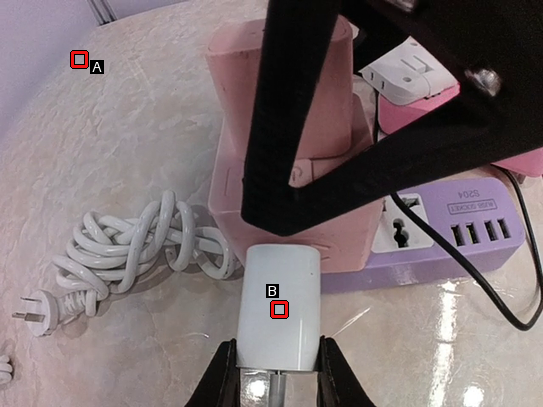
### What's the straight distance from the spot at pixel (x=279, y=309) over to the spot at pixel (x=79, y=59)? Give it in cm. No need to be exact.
57 cm

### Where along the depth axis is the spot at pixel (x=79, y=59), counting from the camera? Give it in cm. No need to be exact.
42 cm from the camera.

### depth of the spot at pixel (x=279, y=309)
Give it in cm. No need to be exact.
The camera is 9 cm from the spot at pixel (x=279, y=309).

